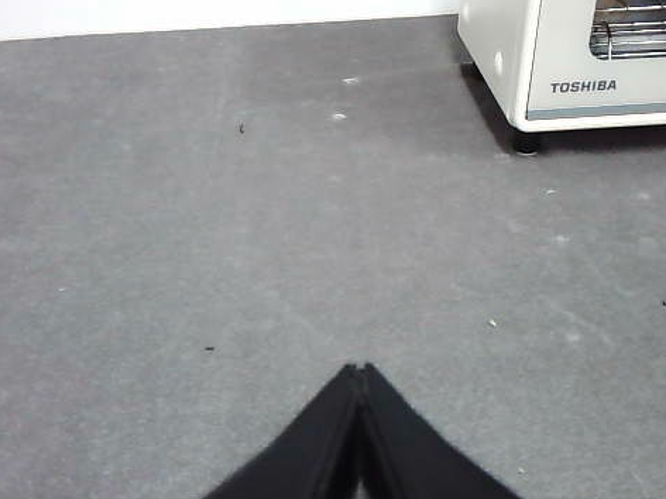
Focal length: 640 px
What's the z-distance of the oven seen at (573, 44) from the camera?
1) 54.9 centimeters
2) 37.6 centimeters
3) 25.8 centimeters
2
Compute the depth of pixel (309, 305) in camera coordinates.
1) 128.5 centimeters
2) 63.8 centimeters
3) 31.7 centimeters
3
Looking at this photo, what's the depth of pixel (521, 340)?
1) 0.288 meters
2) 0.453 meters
1
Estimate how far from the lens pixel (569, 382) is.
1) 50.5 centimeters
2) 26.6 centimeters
2
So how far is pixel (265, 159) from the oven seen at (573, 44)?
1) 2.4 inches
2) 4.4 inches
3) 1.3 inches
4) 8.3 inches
4
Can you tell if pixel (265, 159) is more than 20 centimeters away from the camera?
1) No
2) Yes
2
